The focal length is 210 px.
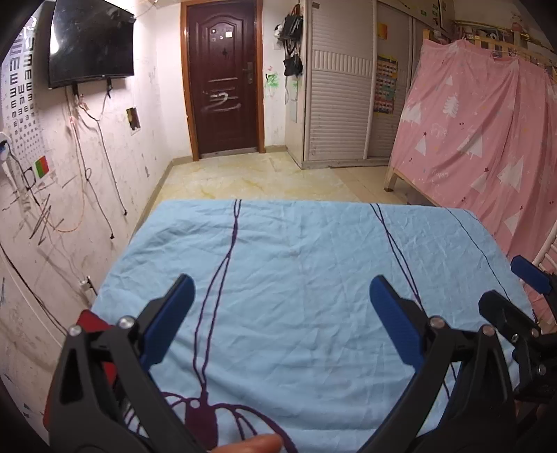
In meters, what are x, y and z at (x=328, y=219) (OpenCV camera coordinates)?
(0.063, -0.002, 0.287)

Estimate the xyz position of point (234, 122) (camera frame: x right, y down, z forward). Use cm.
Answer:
(-56.5, -116.7, 234.6)

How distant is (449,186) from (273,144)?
81.54 inches

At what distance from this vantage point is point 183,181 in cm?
203.4

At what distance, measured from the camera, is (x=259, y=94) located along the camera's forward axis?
7.103 ft

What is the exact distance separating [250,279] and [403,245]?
0.196 m

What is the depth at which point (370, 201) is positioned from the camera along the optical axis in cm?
174.3

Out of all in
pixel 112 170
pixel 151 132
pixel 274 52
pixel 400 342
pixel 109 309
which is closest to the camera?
pixel 400 342

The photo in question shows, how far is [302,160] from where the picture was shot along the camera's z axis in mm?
2160

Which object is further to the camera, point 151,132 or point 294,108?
point 294,108

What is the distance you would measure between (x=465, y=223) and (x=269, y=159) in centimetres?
232.2

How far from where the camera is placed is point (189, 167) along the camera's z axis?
91.04 inches

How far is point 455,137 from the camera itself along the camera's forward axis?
41.68 inches

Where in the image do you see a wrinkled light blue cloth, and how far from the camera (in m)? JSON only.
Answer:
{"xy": [305, 279], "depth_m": 0.210}

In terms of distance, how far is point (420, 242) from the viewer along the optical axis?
0.821 ft

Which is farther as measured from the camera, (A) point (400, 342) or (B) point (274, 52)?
(B) point (274, 52)

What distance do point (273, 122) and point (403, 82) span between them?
1696mm

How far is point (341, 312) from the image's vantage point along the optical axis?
17.9cm
